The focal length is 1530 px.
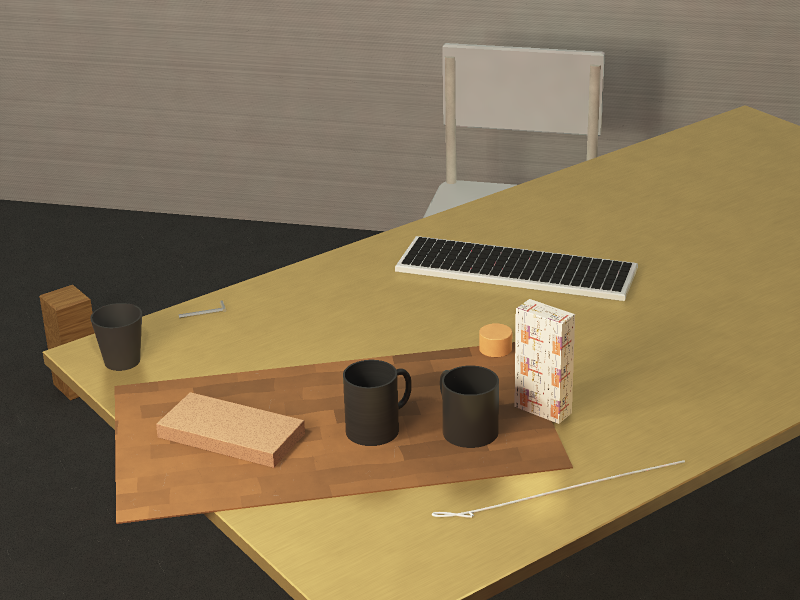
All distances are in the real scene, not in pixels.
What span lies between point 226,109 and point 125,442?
2615mm

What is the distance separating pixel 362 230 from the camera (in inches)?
195.04

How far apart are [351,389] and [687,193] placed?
1107mm

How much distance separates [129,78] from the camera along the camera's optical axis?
192.64 inches

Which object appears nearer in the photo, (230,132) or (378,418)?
(378,418)

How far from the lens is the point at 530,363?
2387mm

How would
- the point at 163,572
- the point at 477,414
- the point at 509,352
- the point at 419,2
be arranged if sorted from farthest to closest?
the point at 419,2 > the point at 163,572 > the point at 509,352 > the point at 477,414

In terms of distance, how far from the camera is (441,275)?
2.839m

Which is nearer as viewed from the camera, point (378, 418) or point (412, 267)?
point (378, 418)

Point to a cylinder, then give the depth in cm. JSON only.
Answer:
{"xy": [495, 340], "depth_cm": 256.7}

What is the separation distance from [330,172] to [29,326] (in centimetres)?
107.6

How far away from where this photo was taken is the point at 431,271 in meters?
2.842

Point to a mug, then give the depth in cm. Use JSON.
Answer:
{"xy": [373, 401], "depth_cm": 232.3}

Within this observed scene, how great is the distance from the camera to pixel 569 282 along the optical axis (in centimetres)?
277.9

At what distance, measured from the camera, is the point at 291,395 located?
2495 mm

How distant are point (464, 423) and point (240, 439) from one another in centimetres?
34.4

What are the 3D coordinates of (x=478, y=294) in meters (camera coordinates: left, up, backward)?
(-0.143, 0.010, -2.783)

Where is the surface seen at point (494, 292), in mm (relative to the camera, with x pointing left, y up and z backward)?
(-173, 14, -2788)

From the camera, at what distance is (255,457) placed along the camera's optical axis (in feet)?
7.624
